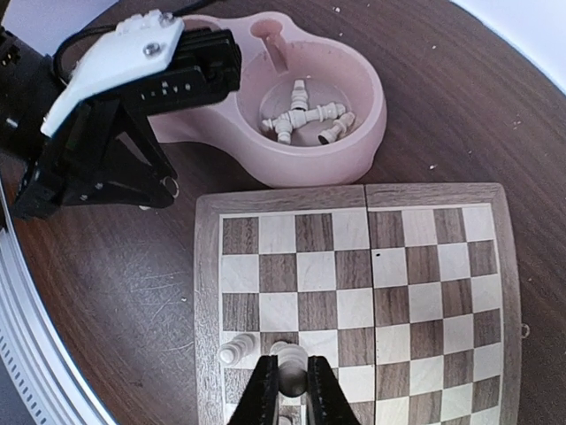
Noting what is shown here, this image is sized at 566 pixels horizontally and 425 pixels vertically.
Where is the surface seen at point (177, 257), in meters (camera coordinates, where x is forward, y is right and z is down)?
(0.264, -0.102, 0.044)

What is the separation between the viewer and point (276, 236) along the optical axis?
0.782 ft

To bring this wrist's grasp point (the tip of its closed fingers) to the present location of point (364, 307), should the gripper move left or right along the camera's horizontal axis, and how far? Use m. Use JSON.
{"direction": "right", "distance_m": 0.058}

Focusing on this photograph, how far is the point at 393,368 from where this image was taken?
0.202 metres

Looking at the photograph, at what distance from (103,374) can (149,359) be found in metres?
0.064

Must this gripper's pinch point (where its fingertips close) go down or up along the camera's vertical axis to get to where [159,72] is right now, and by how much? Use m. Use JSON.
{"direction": "up", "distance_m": 0.108}

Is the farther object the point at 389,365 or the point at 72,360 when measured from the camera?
the point at 72,360

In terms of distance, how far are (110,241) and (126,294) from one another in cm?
5.9

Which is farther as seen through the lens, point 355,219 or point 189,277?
point 189,277

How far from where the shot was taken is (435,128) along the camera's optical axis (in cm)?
28.4

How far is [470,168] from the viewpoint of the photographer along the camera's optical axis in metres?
0.269

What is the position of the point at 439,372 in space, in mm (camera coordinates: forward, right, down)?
(197, 123, 131)

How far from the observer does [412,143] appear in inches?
11.05

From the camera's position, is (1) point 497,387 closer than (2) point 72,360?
Yes

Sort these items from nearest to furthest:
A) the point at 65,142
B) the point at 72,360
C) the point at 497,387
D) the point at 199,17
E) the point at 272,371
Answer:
the point at 272,371
the point at 65,142
the point at 497,387
the point at 72,360
the point at 199,17

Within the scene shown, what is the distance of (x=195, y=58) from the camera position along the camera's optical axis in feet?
0.330

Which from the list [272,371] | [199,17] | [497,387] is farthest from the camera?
[199,17]

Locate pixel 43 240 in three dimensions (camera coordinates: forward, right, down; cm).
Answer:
(28.0, -29.6, 3.7)

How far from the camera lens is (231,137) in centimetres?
25.7

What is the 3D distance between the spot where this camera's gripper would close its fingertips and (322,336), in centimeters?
13.1

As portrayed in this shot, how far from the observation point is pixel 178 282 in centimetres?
25.8

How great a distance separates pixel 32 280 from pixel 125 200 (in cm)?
24.0

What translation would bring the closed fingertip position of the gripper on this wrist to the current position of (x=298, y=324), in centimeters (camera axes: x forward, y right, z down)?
(12.6, 0.7, 3.2)

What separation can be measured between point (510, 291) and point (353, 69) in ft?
0.831

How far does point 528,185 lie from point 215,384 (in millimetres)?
370

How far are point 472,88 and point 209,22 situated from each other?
32.0 centimetres

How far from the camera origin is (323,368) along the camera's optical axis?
0.082 metres
